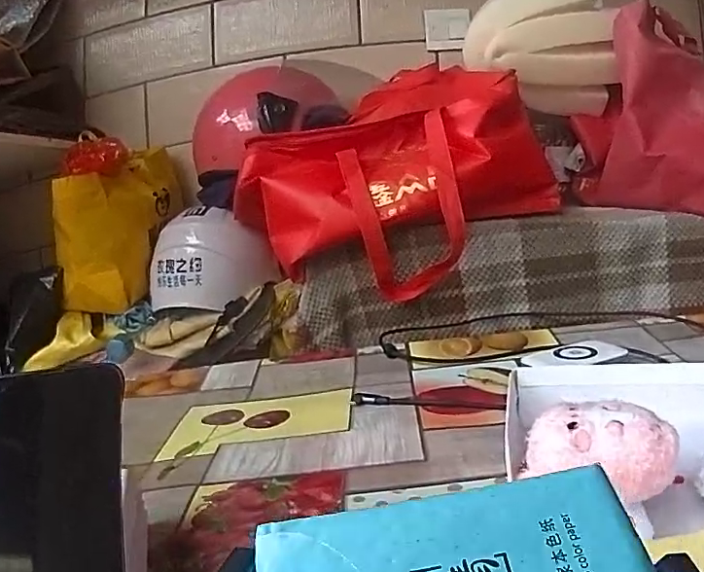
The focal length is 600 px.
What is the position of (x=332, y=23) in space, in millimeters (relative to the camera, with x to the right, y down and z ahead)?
(-53, -490, 1046)

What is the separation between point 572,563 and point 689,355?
514mm

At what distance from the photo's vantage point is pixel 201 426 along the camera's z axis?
0.498 meters

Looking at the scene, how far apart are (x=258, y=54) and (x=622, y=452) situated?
101.8cm

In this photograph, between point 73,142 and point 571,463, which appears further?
point 73,142

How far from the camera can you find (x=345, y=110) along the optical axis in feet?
2.933

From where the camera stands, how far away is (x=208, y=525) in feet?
1.080

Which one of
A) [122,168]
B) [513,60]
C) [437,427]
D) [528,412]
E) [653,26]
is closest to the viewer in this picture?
[528,412]

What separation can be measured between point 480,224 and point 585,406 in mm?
509

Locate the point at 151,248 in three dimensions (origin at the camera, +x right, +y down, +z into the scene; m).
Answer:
(-0.315, -0.068, 0.908)

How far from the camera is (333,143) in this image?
0.767 m

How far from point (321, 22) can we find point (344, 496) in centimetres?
93.9

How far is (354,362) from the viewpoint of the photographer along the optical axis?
62.0 centimetres

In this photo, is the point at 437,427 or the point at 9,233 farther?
the point at 9,233

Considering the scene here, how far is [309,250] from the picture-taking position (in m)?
0.752

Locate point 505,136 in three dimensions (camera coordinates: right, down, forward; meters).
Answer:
(0.188, -0.197, 0.742)

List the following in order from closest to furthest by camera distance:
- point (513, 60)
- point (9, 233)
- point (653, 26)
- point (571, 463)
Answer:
point (571, 463)
point (653, 26)
point (513, 60)
point (9, 233)

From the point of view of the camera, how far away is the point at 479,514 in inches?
3.91

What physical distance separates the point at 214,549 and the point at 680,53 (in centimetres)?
81.3

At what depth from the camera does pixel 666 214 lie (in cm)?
71.3

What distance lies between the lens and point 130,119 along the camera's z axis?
3.556 feet

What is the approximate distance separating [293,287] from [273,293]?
42 mm

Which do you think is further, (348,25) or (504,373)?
(348,25)
